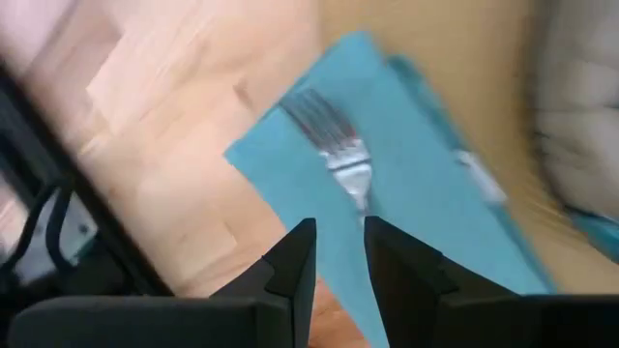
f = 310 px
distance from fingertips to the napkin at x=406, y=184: 81 mm
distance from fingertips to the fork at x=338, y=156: 81 mm
